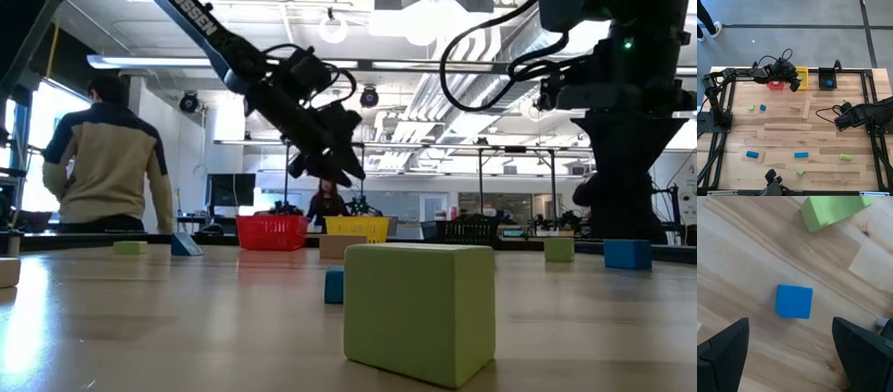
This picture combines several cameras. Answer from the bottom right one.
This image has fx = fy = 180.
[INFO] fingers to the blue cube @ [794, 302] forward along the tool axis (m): 0.06
